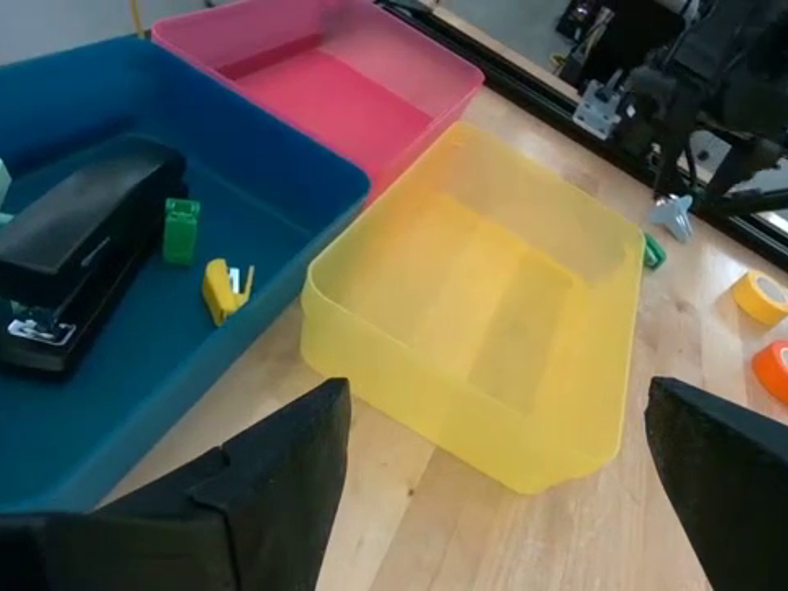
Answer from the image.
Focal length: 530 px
If only the left half of the picture were kept, would the black stapler be cropped out?
a. no b. yes
a

If this photo were printed on thin paper and viewed from the printed side, on which side would the black stapler be: right or left?
a. left b. right
a

